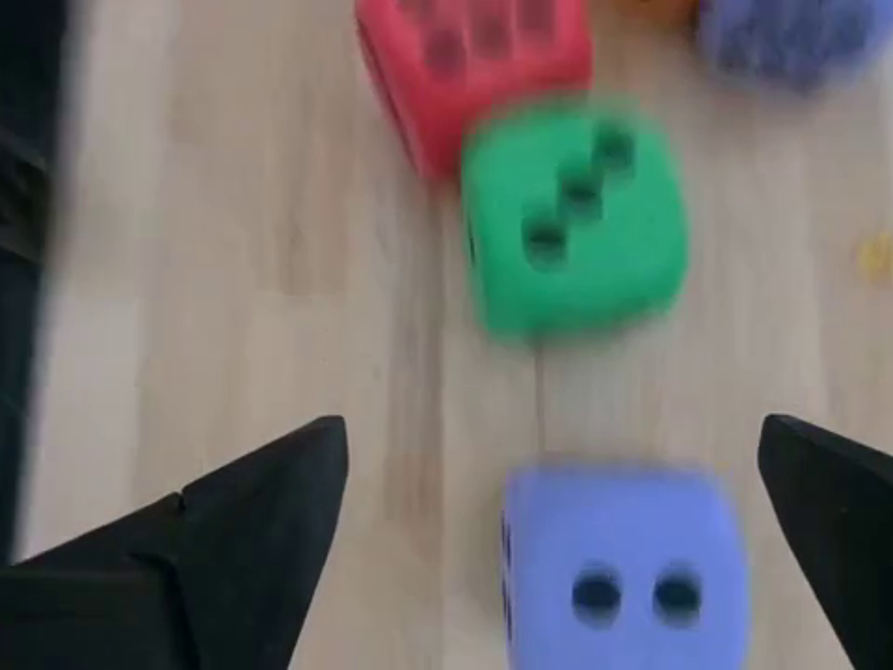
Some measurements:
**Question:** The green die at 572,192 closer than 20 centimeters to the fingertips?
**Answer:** Yes

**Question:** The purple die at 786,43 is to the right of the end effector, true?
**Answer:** Yes

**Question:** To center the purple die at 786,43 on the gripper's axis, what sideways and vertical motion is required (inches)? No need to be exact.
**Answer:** The gripper should go 5 inches right and 3 inches up.

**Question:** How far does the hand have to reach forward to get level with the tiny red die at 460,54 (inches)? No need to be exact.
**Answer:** 6 inches along the approach axis.

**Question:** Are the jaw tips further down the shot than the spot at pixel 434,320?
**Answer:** Yes.

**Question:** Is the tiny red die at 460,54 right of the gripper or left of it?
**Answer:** I'd say left.

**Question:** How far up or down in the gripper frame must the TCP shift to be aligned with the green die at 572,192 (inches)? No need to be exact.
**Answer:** The TCP, moving up or down in the gripper's own frame to center on the green die at 572,192, needs to go 1 inch up.

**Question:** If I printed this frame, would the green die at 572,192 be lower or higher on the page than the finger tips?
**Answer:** The green die at 572,192 is higher in the frame.

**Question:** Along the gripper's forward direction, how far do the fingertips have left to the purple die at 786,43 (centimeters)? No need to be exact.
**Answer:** 22 centimeters forward.

